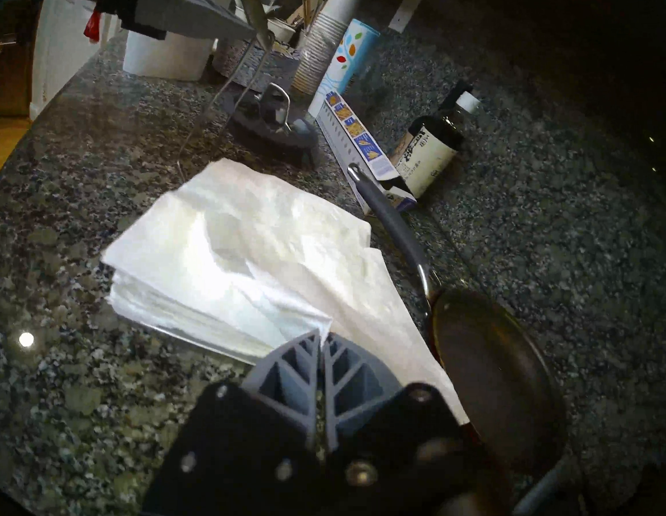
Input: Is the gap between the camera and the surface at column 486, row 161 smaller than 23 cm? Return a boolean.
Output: false
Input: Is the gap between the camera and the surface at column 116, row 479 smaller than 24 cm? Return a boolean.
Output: true
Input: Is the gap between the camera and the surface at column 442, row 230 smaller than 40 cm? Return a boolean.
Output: false
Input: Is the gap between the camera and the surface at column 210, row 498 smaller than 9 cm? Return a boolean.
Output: true
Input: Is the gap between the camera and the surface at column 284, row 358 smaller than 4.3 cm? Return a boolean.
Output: false
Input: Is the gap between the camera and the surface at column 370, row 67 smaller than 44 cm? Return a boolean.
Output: false
